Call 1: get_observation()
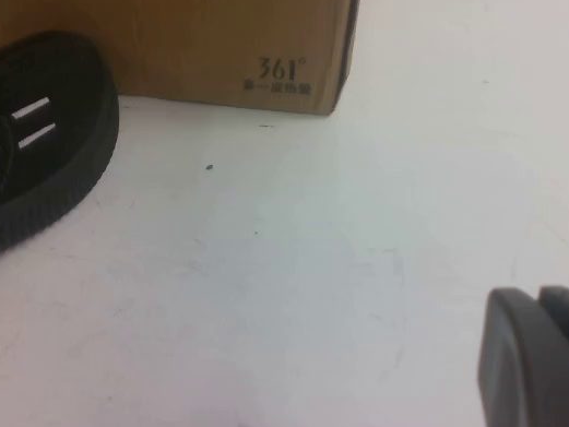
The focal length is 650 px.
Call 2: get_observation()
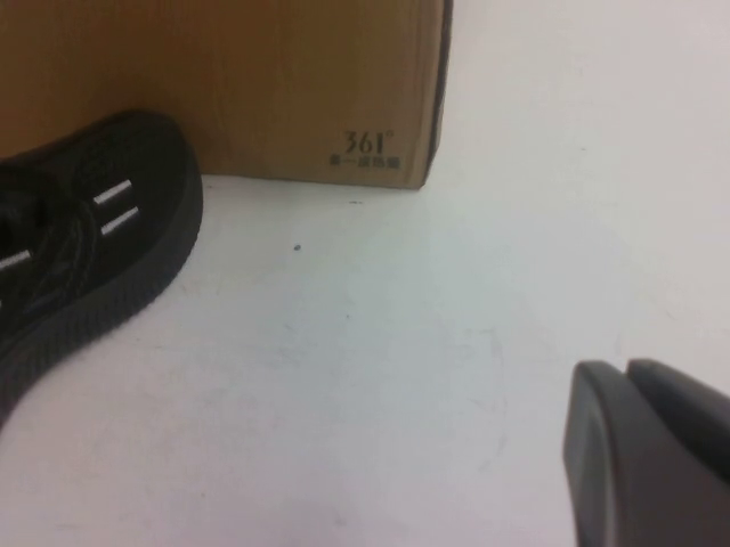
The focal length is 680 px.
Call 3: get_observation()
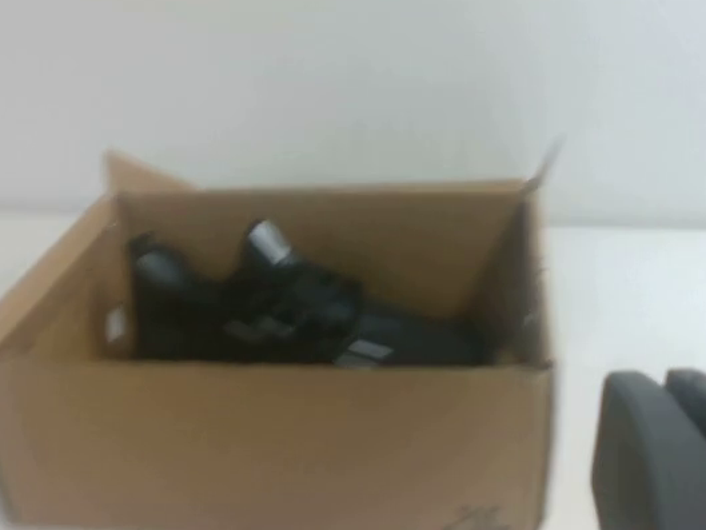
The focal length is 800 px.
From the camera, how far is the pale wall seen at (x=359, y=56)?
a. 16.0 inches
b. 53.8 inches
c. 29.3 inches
c.
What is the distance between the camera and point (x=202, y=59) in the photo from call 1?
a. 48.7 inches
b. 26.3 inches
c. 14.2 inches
c.
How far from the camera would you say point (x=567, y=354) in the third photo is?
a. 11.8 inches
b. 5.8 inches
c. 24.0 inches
c.
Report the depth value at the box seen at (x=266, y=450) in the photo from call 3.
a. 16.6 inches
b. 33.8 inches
a.
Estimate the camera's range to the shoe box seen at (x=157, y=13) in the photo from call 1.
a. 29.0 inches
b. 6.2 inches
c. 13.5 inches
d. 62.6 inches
c.
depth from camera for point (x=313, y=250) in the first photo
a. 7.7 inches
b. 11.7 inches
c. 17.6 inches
b.
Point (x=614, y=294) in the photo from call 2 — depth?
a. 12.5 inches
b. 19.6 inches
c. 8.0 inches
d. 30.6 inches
a.
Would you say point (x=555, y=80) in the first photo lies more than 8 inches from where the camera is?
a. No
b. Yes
b.
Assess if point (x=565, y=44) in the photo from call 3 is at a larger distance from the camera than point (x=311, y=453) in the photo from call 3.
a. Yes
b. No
a.
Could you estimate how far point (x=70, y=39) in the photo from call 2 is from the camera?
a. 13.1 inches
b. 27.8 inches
a.
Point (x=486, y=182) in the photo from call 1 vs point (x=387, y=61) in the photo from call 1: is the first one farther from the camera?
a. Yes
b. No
b.
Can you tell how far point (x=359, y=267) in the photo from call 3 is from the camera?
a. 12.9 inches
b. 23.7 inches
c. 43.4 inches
b.
